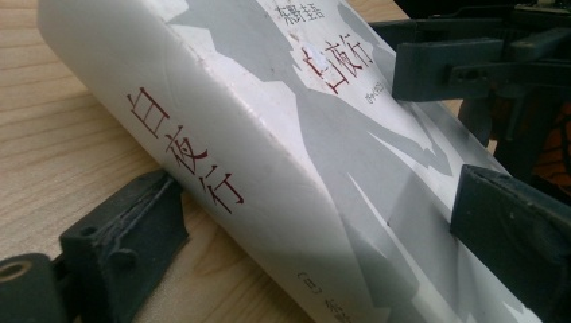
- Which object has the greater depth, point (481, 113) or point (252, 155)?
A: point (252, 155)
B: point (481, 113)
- B
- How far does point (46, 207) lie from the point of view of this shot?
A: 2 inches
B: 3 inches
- B
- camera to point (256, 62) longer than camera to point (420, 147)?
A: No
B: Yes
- A
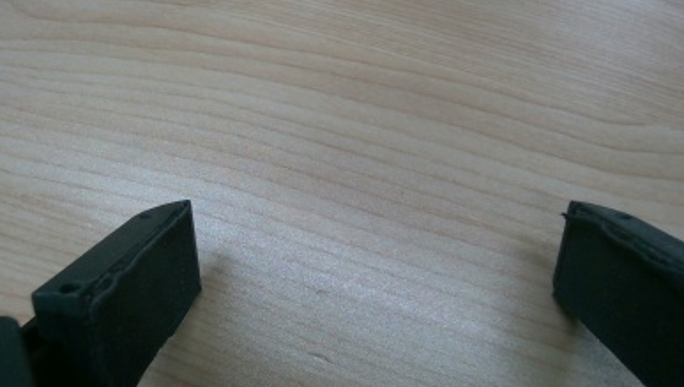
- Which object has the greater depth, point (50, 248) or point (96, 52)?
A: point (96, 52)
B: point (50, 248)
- A
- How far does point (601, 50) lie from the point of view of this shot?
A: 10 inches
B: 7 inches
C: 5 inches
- C
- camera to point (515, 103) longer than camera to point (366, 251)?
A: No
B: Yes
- B
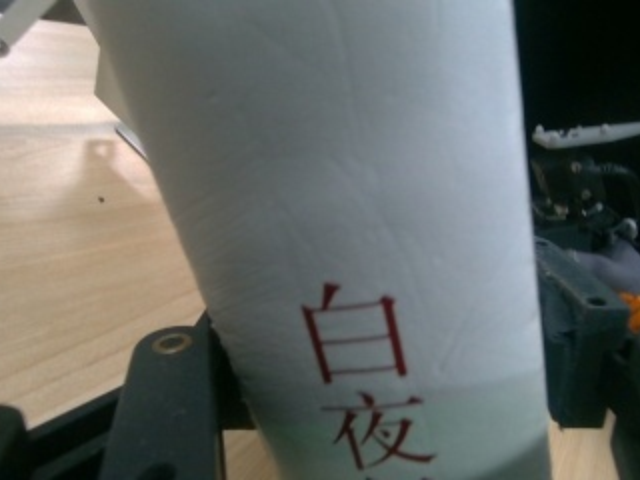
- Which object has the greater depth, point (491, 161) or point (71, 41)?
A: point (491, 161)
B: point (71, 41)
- B
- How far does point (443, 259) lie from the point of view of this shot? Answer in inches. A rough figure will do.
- 2 inches
